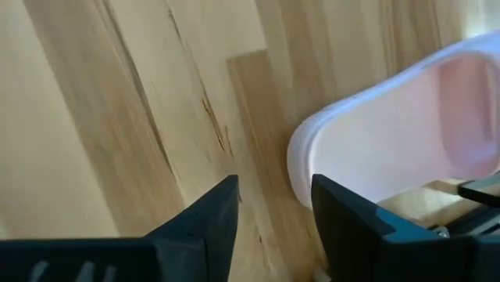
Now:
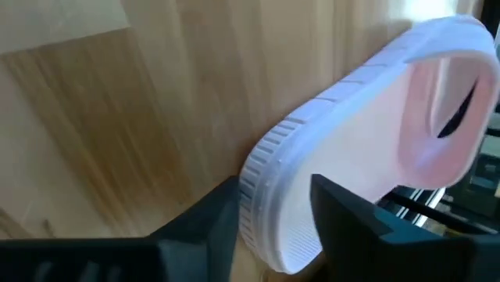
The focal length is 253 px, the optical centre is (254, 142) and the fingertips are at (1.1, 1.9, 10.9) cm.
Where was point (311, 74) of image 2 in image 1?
[367, 74]
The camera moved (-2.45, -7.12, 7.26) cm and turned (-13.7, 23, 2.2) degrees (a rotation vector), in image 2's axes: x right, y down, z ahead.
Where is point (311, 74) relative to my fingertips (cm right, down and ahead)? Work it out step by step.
In image 1: (367, 74)
Lens distortion: small
Corrected for the turn = (367, 74) rotated by (13.7, -23, -2.2) degrees = (260, 10)
Shift in y = 10 - 74 = -64 px
Pixels from centre = 10 - 142 = -132 px
Depth = (focal length · move down - pixels from centre · move ahead) / shift = (253 · (-7.12) - (-132) · 7.26) / (-64) = (-1801.36 - (-958.32)) / (-64) = -843.04 / (-64) = 13.2 cm
Right of the camera = (x - centre x) · depth / focal length = (311 - 254) · 13.2 / 253 = 3.0 cm
Down from the camera = (y - centre y) · depth / focal length = (74 - 142) · 13.2 / 253 = -3.5 cm
Offset = (right, down, depth) - fingertips = (3.0, -3.5, 13.2) - (1.1, 1.9, 10.9) = (1.9, -5.4, 2.3) cm
Is that point where the fingertips would close? no
